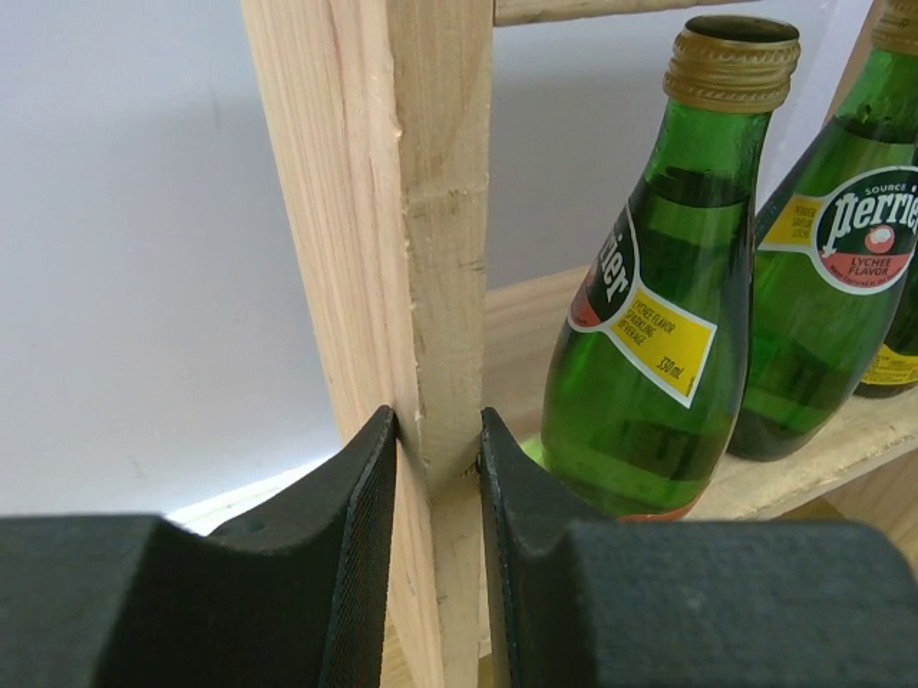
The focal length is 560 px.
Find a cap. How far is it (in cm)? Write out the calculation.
Location: (735, 63)
Endpoints: (674, 53), (790, 73)
Span in the image = √((790 − 674)² + (73 − 53)²) = 118 px
Physical span ≈ 2.6 cm
Depth = focal length × physical span ÷ span in the image = 560 × 2.6 ÷ 118 = 12.3 cm
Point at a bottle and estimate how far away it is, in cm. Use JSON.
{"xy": [836, 222], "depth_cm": 19.6}
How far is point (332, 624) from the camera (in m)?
0.07
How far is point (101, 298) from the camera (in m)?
0.36
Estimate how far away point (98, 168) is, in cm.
31.8
